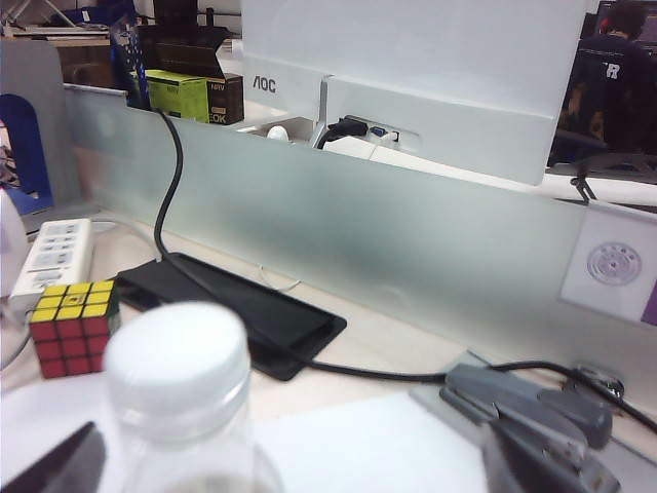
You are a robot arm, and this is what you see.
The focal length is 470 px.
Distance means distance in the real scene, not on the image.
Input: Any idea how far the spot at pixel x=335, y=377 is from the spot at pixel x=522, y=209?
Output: 21.5 cm
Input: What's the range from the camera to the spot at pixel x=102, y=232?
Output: 64.8 cm
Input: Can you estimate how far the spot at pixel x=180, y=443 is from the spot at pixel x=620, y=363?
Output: 38.1 cm
